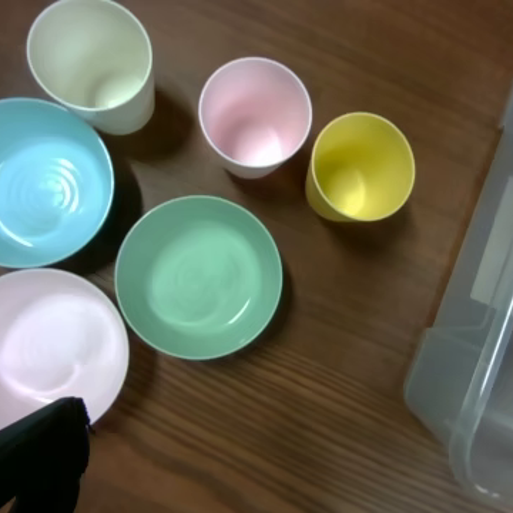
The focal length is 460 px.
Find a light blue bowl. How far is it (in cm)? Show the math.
Position in the image: (19, 166)
Edges: (20, 99), (20, 267)
Size in pixels = 267 - 99 = 168 px
Physical size ≈ 12.0 cm
Depth = focal length × physical size / size in pixels = 460 × 12.0 / 168 = 32.9 cm
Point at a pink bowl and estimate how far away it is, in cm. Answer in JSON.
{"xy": [34, 348], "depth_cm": 35.2}
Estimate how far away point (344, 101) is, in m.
0.412
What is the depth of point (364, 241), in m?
0.406
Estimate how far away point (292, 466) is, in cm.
38.3
